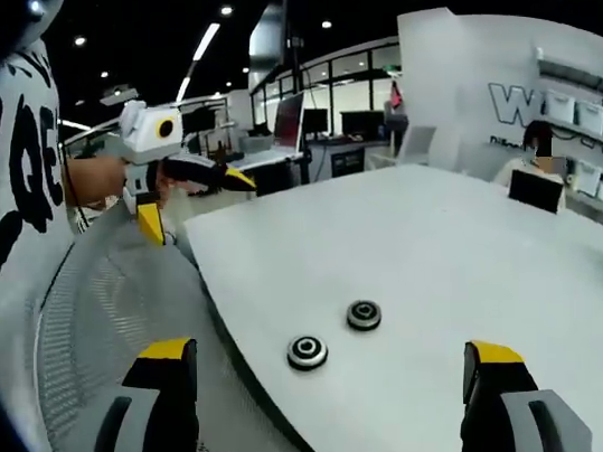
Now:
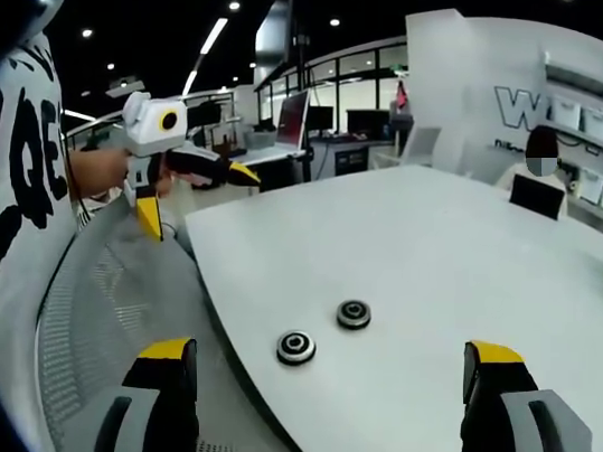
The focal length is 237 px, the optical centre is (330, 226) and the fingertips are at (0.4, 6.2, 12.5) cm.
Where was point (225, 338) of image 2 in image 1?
[232, 345]
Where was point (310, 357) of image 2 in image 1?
[322, 361]
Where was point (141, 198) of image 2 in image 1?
[142, 204]
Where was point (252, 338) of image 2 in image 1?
[260, 344]
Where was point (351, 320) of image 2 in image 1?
[362, 321]
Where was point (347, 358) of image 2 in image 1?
[358, 361]
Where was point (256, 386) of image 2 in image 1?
[267, 393]
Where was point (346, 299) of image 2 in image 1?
[356, 300]
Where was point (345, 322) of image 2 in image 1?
[355, 324]
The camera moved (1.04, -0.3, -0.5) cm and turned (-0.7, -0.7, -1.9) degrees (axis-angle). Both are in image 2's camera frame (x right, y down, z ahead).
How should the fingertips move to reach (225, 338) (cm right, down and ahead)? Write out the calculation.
Match in image 1: (232, 345)
Lens distortion: too large to triangulate
Depth by eye ≈ 25.9 cm
Right of the camera ≈ -13.5 cm
Down from the camera ≈ 14.4 cm
Offset = (right, down, depth) - fingertips = (-13.5, 14.4, 25.9) - (0.4, 6.2, 12.5) = (-13.9, 8.2, 13.4) cm
Would closing now pinch that exact spot? no
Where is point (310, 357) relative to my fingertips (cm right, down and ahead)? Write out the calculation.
Match in image 1: (322, 361)
Lens distortion: large, but it mostly cancels out here
Corrected for the turn = (322, 361) rotated by (0.7, 0.7, 1.9) degrees = (321, 357)
Parallax in x = 321 - 310 = 11 px
Pixels from centre = 321 - 330 = -9 px
Depth = (focal length * move right - pixels from centre * move ahead) / parallax = (237 * 1.04 - (-9) * (-0.5)) / 11 = (246.48 - 4.5) / 11 = 241.98 / 11 = 22.0 cm
Right of the camera ≈ -2.1 cm
Down from the camera ≈ 13.7 cm
Offset = (right, down, depth) - fingertips = (-2.1, 13.7, 22.0) - (0.4, 6.2, 12.5) = (-2.5, 7.5, 9.5) cm
Would closing now pinch that exact spot? no
